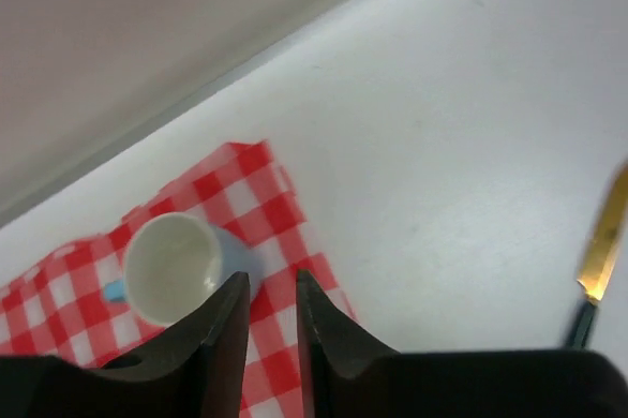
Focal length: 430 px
For 'the gripper does not have the dark green handle seen at (579, 334) on its ___ side' to be accurate in the camera view, which word goes in the blank, right or left?
left
Before grasping, the arm should get the gold knife seen at (602, 249) into the image centre. Should the camera yaw right or left?
right
